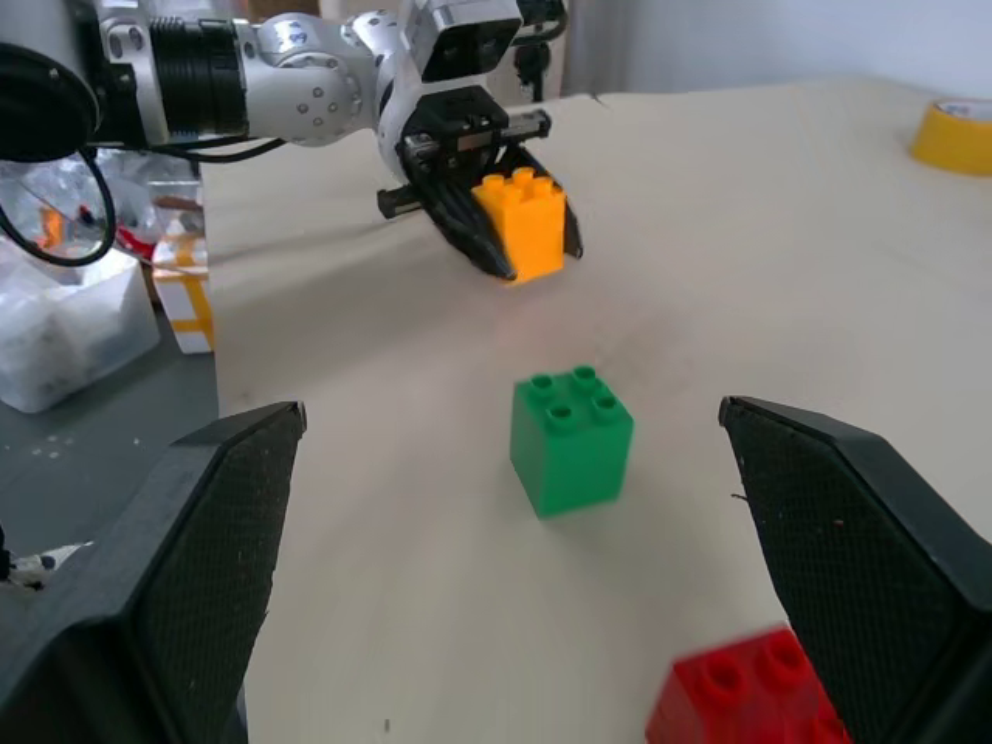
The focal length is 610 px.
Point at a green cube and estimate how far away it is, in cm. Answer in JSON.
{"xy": [572, 439], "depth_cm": 19.0}
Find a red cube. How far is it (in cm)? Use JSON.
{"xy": [744, 699], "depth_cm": 12.5}
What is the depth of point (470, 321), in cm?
29.8
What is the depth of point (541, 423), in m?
0.194
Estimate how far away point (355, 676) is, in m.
0.164
